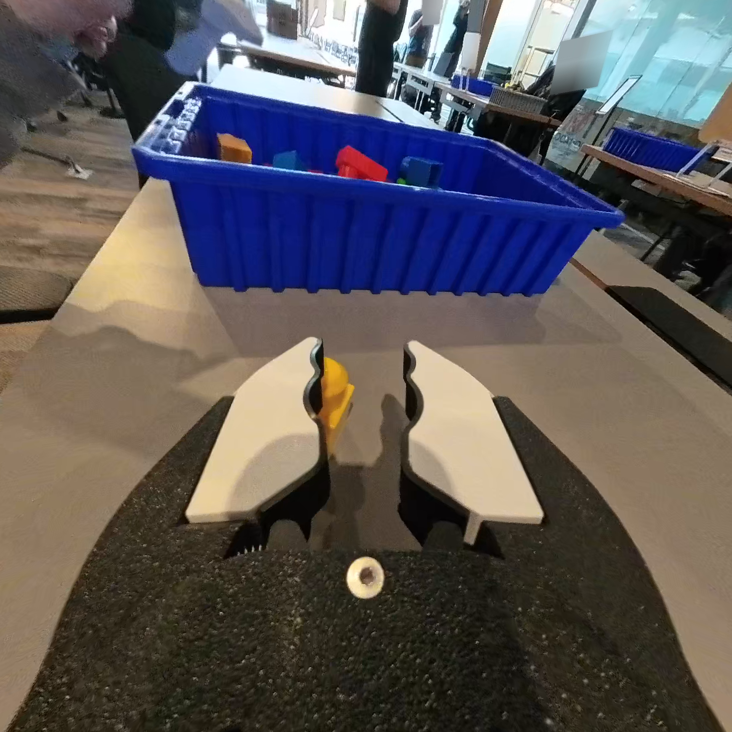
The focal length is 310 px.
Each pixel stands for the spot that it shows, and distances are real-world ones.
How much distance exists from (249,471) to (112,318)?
0.229 m

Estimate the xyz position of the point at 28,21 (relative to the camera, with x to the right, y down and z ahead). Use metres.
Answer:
(-0.205, -0.210, 0.187)

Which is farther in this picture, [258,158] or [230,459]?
[258,158]

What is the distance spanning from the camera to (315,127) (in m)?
0.395

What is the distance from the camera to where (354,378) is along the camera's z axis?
0.751ft

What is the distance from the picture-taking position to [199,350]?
8.63 inches

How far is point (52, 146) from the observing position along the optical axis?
2203 mm

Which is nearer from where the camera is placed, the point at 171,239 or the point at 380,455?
the point at 380,455

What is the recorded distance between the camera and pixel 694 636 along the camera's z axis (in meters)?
0.154

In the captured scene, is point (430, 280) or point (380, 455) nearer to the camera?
point (380, 455)

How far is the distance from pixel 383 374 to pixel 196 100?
1.173 ft

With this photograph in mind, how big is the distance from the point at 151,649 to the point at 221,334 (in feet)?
0.717

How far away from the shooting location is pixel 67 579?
12.6cm

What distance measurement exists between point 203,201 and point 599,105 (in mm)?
5797

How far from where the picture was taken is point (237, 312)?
254mm

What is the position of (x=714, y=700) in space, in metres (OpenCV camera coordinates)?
(0.157, 0.151, 0.139)

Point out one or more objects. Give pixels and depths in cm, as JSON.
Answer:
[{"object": "black strip", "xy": [673, 321], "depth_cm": 39.4}, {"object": "yellow one-stud block", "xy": [336, 396], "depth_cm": 15.3}, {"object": "grey table", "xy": [158, 376], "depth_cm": 19.9}]

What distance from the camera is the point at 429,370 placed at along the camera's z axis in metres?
0.104
